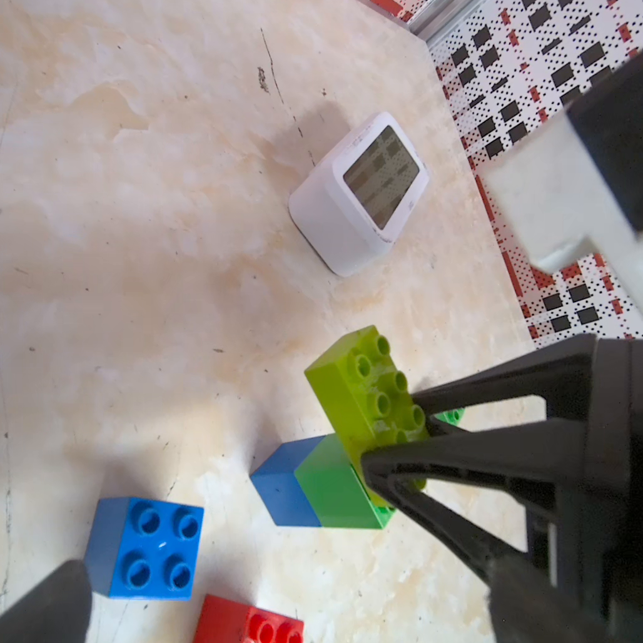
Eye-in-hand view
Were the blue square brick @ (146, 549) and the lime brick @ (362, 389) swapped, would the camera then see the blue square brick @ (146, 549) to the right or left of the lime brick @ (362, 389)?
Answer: right
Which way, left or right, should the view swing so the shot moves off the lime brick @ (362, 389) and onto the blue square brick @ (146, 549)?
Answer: left
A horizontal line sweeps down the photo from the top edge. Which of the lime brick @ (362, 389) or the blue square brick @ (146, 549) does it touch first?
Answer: the lime brick
